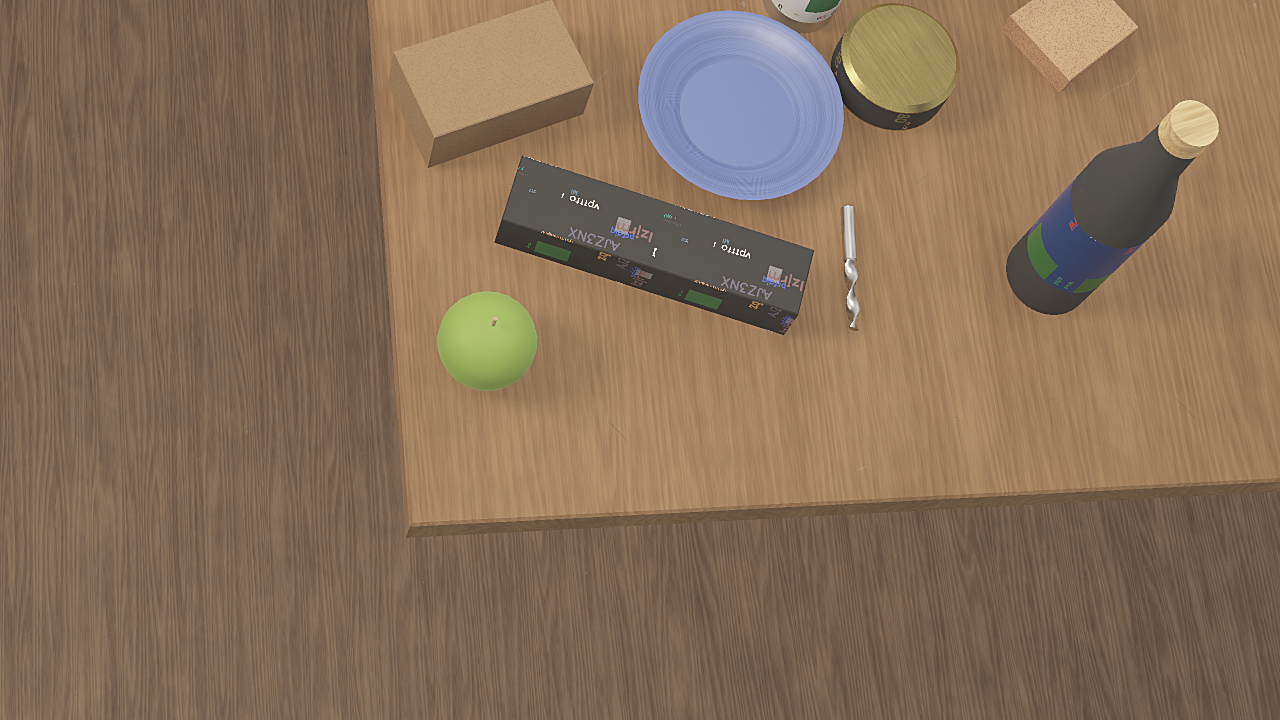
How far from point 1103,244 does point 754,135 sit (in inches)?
9.92

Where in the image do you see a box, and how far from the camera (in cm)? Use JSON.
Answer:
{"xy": [489, 83], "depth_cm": 133.9}

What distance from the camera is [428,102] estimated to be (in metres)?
1.326

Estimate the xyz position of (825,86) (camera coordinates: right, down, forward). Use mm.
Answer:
(127, -188, 1423)

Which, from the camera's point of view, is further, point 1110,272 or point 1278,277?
point 1278,277

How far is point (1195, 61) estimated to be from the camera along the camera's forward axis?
150.9cm

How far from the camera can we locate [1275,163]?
1.491 m

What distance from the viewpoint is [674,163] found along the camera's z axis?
1377mm

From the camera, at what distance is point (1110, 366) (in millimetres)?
1408

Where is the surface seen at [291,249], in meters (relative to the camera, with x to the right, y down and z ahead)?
(-0.386, -0.122, 2.295)

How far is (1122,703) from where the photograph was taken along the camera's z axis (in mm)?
2298

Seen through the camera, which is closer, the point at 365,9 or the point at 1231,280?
the point at 1231,280

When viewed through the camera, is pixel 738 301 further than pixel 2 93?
No

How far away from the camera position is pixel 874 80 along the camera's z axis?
1.410 meters

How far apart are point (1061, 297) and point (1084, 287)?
2.1cm

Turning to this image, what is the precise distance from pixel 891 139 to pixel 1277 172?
0.289 m

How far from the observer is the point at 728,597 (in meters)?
2.253

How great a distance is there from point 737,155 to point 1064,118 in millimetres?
246
